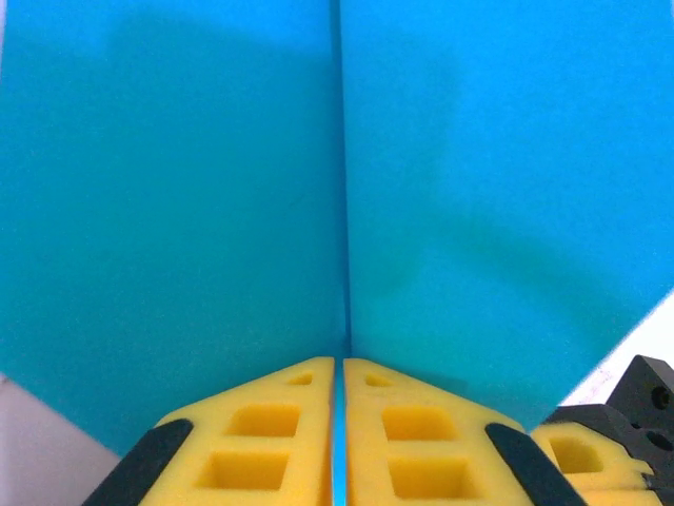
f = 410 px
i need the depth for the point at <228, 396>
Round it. 3 inches
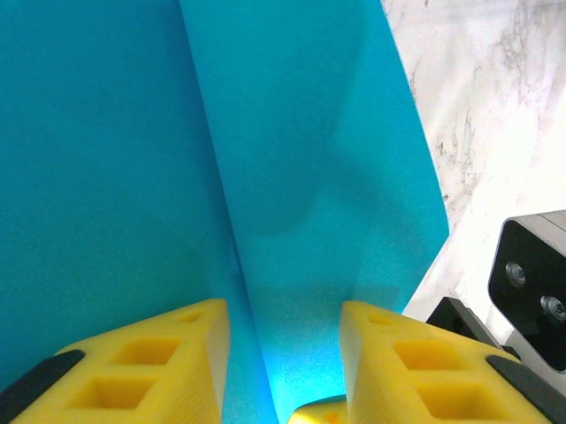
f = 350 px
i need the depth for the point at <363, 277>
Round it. 4 inches
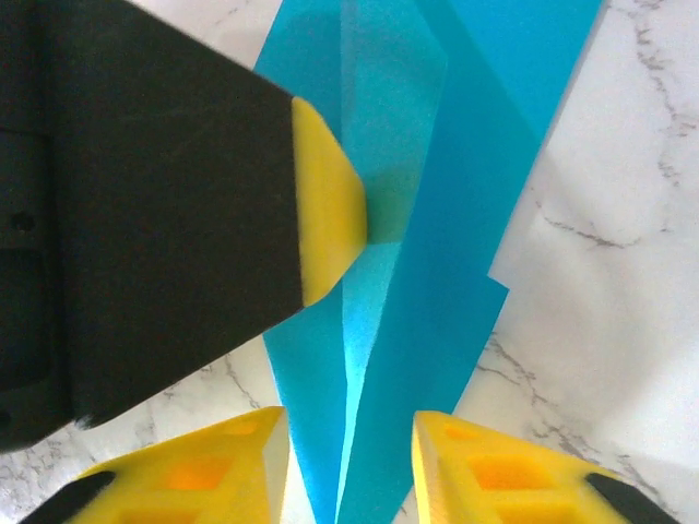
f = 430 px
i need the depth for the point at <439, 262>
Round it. 5 inches
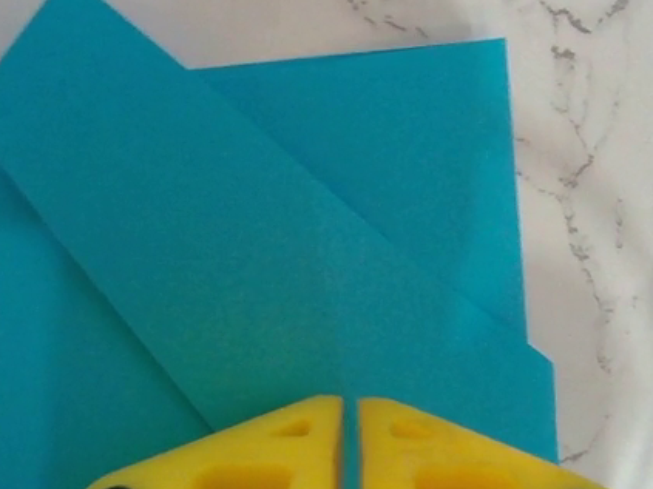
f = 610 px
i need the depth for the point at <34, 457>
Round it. 3 inches
